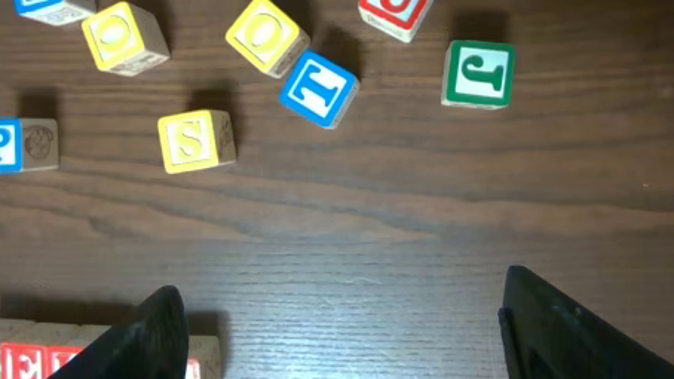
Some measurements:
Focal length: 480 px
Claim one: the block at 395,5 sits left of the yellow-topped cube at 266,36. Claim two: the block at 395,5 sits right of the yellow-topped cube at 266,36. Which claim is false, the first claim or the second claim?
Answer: The first claim.
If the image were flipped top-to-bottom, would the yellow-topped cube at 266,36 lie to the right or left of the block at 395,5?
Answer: Left.
